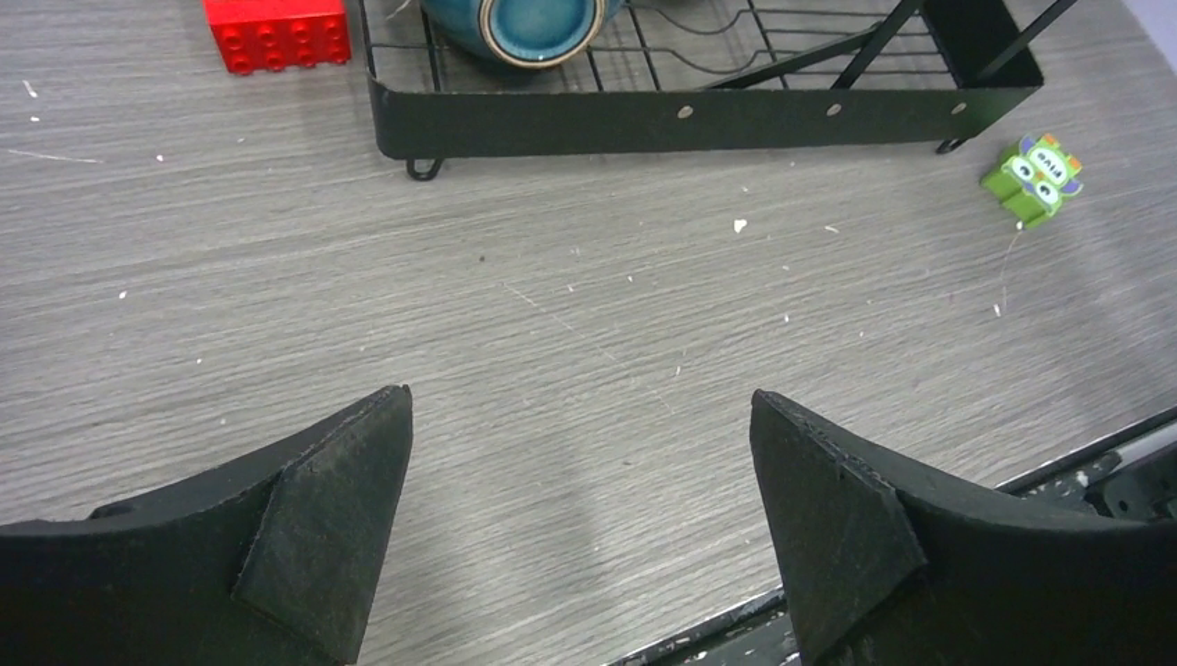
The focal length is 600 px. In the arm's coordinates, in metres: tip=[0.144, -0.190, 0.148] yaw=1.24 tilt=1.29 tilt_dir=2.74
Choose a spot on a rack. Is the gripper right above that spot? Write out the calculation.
Rack: at (741, 82)
Going straight down, the gripper lands at: (501, 493)
Error right in the image: about 0.101 m
Error up in the image: about 0.199 m
Image right, in the arm's axes = (cos(yaw), sin(yaw)) = (cos(1.24), sin(1.24)) = (0.325, 0.946)
Image up, in the arm's axes = (-sin(yaw), cos(yaw)) = (-0.946, 0.325)
Move = error right * image right + error up * image up = 0.101 * (0.325, 0.946) + 0.199 * (-0.946, 0.325) = (-0.155, 0.160) m
Target = tip + move = (0.144, -0.190) + (-0.155, 0.160) = (-0.011, -0.030) m
Length of the move = sqrt((-0.155)^2 + 0.160^2) = 0.223 m
Lined up (within 0.02 m)? 0.223 >= 0.02, so no
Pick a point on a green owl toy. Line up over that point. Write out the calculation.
Green owl toy: at (1031, 181)
Going straight down, the gripper lands at: (501, 493)
Error right in the image: about 0.351 m
Error up in the image: about 0.222 m
Image right, in the arm's axes = (cos(yaw), sin(yaw)) = (cos(1.24), sin(1.24)) = (0.325, 0.946)
Image up, in the arm's axes = (-sin(yaw), cos(yaw)) = (-0.946, 0.325)
Move = error right * image right + error up * image up = 0.351 * (0.325, 0.946) + 0.222 * (-0.946, 0.325) = (-0.096, 0.404) m
Target = tip + move = (0.144, -0.190) + (-0.096, 0.404) = (0.048, 0.214) m
Length of the move = sqrt((-0.096)^2 + 0.404^2) = 0.415 m
Lined up before moving (within 0.02 m)? 0.415 >= 0.02, so no
